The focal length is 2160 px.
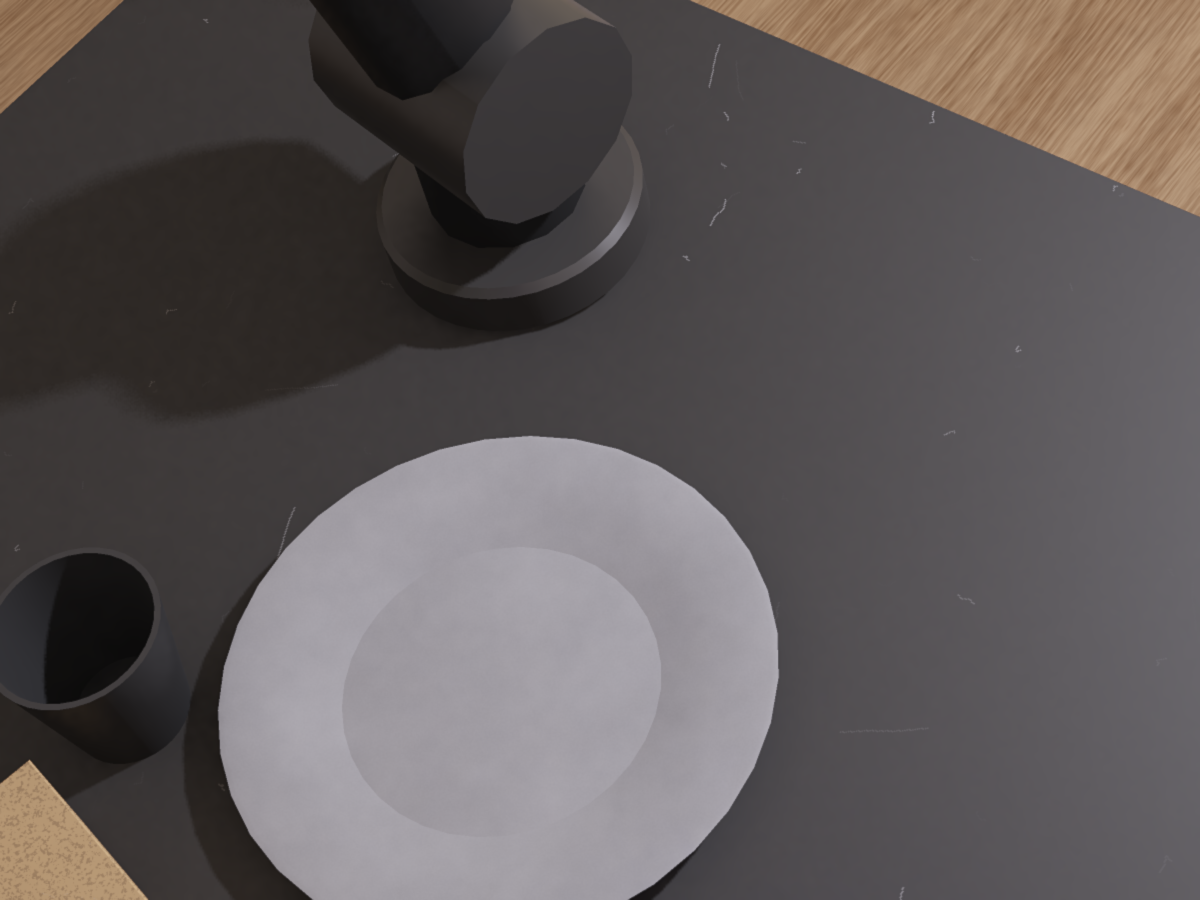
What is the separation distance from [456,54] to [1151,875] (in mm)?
476

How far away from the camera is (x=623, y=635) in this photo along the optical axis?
3.324 ft

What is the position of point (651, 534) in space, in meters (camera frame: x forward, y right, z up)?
(1.033, 0.025, -0.040)

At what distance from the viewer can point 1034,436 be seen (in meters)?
1.04

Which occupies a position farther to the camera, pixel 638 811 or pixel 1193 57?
pixel 1193 57

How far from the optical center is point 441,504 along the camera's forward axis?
1063 mm

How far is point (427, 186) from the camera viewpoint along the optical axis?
110.8 cm

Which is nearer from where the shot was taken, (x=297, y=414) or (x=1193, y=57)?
(x=297, y=414)

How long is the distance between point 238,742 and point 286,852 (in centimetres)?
6.3

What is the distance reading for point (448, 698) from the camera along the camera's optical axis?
101.0 centimetres

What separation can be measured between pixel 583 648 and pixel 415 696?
0.269 feet

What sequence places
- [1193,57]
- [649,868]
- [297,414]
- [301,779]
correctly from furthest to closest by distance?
[1193,57] → [297,414] → [301,779] → [649,868]

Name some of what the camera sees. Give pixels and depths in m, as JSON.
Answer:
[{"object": "plate", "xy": [499, 680], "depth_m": 1.011}]

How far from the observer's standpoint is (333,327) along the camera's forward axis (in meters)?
1.15

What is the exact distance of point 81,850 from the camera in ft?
3.05

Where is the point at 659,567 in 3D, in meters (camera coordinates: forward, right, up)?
(1.024, 0.028, -0.056)

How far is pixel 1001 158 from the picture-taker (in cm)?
114.2

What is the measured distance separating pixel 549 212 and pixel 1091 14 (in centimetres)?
129.8
